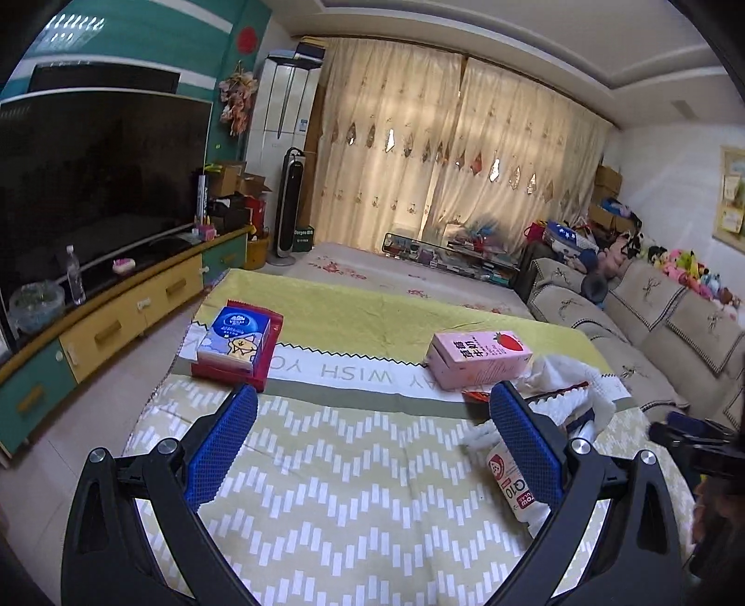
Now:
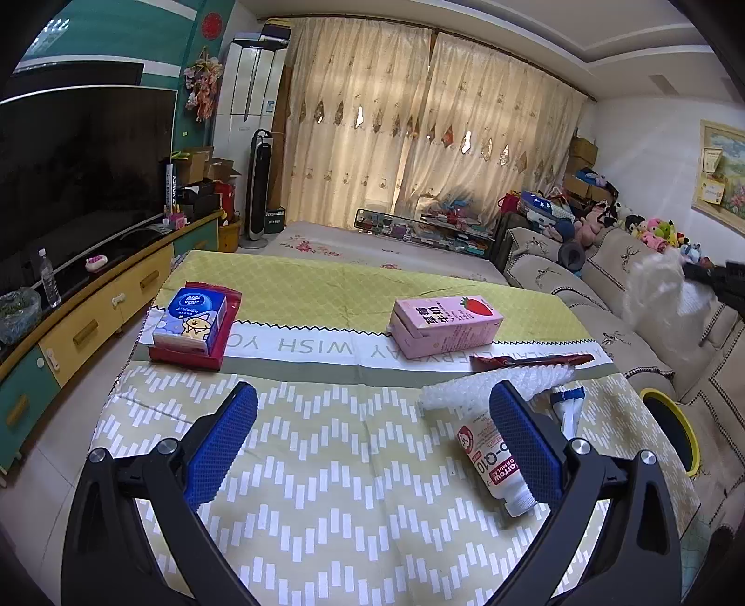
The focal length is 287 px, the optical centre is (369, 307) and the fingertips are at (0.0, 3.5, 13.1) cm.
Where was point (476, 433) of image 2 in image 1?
[507, 462]
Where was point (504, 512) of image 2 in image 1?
[527, 534]
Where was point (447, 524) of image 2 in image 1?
[475, 544]
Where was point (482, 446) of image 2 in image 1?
[512, 474]
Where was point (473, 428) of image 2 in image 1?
[505, 456]
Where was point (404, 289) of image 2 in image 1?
[439, 321]
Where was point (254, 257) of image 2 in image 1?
[293, 281]
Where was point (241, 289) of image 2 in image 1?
[282, 312]
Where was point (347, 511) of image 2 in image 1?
[385, 530]
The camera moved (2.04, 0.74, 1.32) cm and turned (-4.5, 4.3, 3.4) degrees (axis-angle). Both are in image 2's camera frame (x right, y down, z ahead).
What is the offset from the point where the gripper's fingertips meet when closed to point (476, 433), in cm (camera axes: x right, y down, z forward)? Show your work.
In image 1: (507, 462)
Lens distortion: too large to triangulate
Estimated depth: about 17.0 cm
Right of the camera: about 7.1 cm
Down from the camera: about 8.5 cm
Offset = (right, down, depth) - fingertips = (7.1, 8.5, 17.0) - (0.0, 3.5, 13.1) = (7.1, 5.0, 3.9) cm
If I closed now, would that point be between the fingertips? no
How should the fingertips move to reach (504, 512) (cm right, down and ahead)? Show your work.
In image 1: (527, 534)
Lens distortion: too large to triangulate
Estimated depth: about 14.4 cm
Right of the camera: about 9.3 cm
Down from the camera: about 14.1 cm
Offset = (right, down, depth) - fingertips = (9.3, 14.1, 14.4) - (0.0, 3.5, 13.1) = (9.3, 10.6, 1.3) cm
If I closed now, would that point be between the fingertips? no
